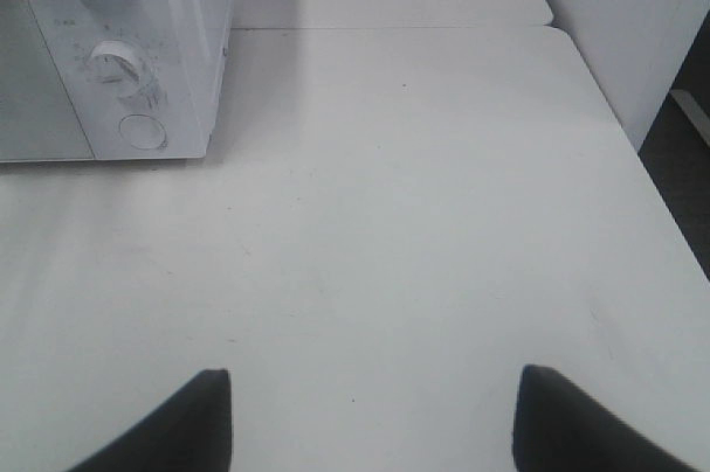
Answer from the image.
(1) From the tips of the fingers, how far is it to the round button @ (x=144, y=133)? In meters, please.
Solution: ~0.431 m.
